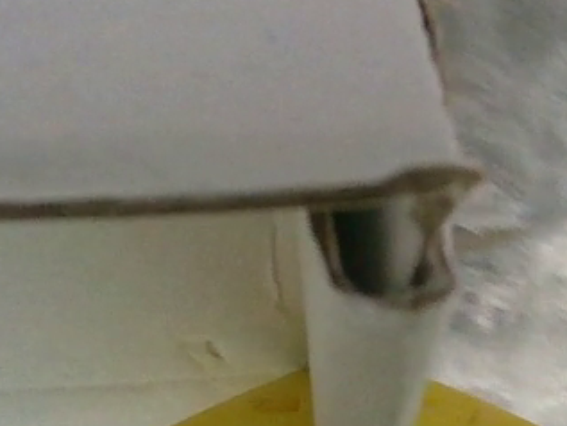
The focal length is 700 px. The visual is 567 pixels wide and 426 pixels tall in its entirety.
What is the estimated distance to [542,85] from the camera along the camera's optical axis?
0.108 metres

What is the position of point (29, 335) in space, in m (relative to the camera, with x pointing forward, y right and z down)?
(0.116, -0.040, 0.019)

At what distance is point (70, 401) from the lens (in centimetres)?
12.4

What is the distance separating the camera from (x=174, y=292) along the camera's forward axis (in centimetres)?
11.3

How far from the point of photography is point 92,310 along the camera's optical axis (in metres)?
0.114

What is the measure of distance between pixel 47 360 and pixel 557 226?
0.088 m

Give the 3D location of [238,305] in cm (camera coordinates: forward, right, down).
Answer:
(11.3, -0.7, 1.4)

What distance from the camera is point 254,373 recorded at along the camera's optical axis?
0.119 m

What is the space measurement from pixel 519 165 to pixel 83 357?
0.255 feet

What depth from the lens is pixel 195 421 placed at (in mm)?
79

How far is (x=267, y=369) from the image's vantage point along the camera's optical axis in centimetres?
11.8

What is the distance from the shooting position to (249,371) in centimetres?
11.9

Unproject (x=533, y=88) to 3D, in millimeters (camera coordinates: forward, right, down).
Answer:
(108, 40, -20)

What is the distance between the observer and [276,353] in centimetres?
11.7
